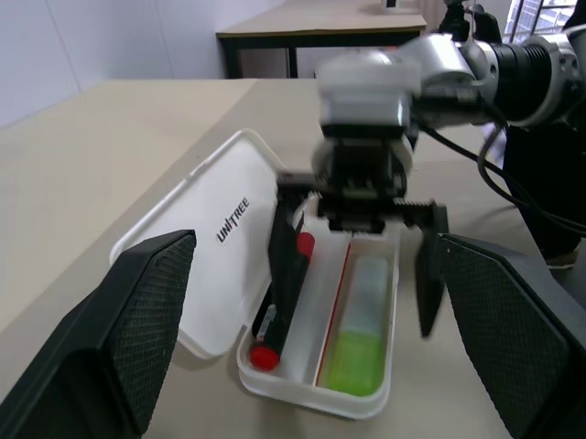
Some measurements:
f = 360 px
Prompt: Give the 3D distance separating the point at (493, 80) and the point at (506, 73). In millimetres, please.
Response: Around 15 millimetres.

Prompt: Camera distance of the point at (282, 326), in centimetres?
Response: Estimated at 21.9 centimetres.

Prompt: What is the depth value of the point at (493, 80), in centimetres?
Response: Maybe 23.8 centimetres.

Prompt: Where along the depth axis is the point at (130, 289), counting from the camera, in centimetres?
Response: 6.5 centimetres or so.

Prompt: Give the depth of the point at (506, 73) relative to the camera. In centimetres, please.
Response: 24.3 centimetres or so.

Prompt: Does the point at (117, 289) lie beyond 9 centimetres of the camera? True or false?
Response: False.

